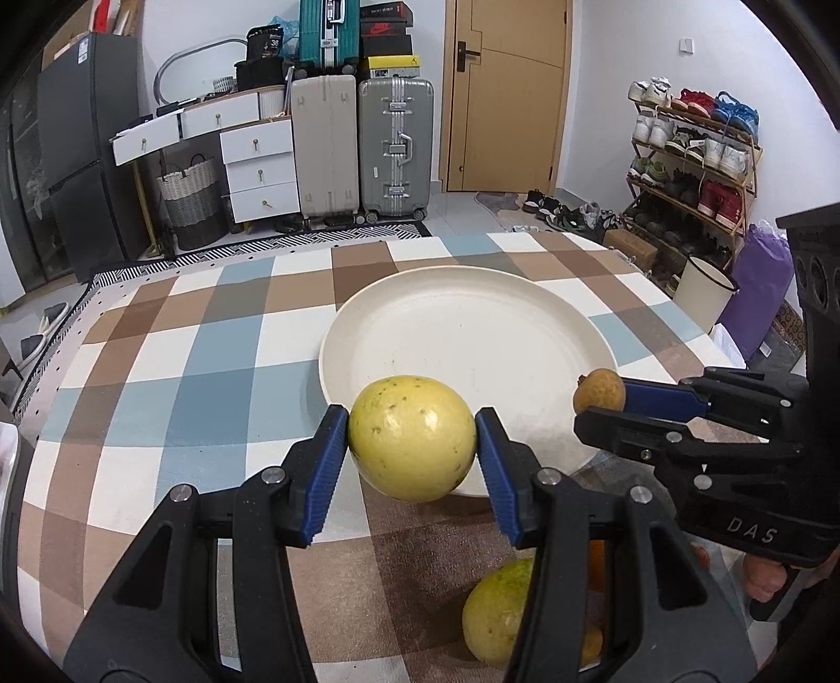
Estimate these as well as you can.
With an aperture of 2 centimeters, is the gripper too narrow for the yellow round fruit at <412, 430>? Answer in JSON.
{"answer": true}
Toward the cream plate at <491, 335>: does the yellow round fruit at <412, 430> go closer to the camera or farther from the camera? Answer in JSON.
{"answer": "farther"}
